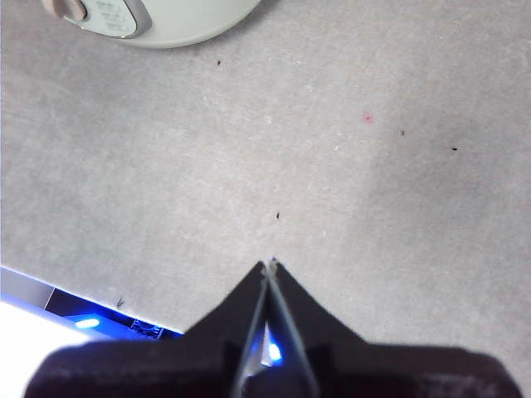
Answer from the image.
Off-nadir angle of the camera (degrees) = 8
